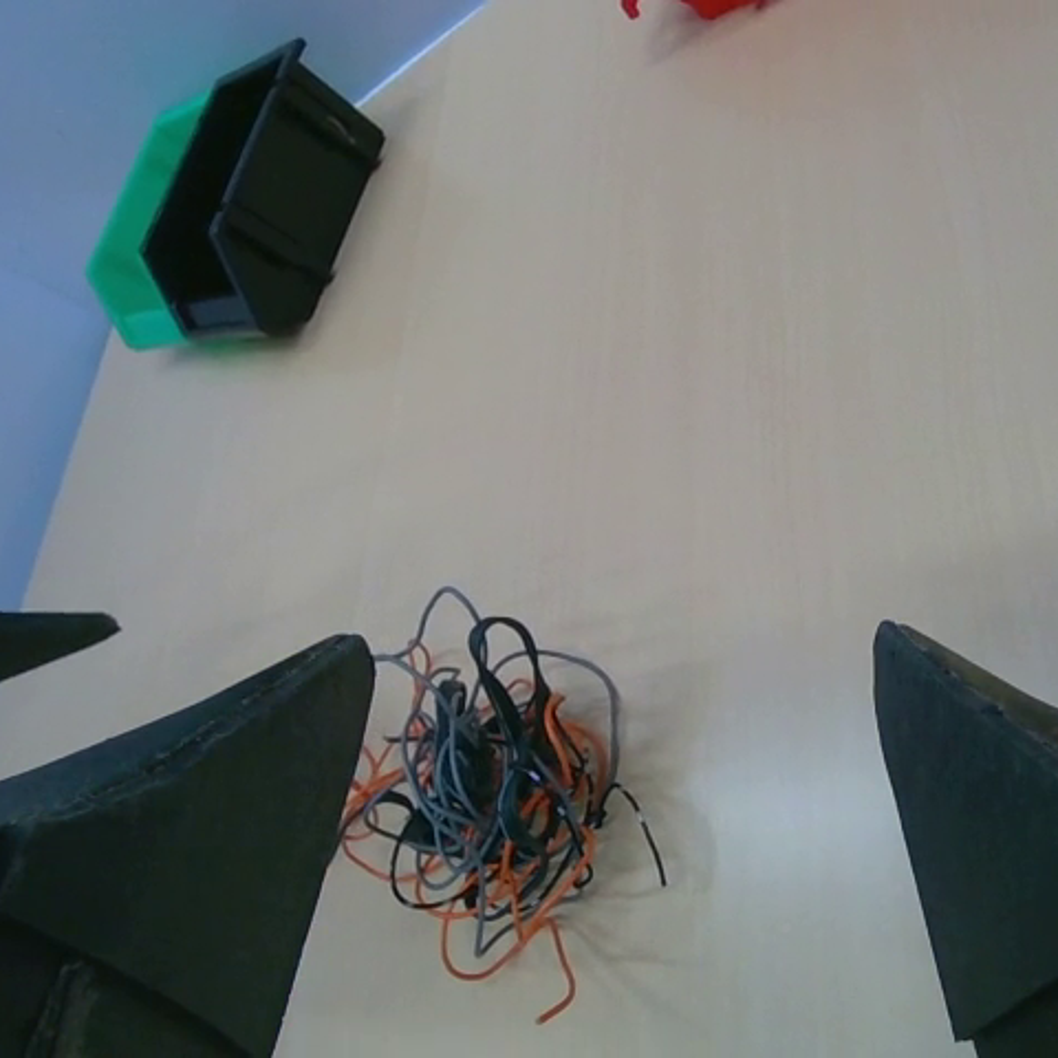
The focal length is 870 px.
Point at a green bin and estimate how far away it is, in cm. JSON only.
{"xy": [133, 303], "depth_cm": 61.2}
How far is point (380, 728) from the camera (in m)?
0.385
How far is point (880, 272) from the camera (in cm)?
29.8
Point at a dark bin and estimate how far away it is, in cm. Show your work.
Location: (252, 221)
Edges: (202, 337), (319, 81)
Size in pixels = sqrt((319 - 202)**2 + (337 - 81)**2) = 281 px
True size ~ 17.8 cm
Depth = focal length * true size / size in pixels = 870 * 17.8 / 281 = 55.1 cm
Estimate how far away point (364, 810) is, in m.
0.362
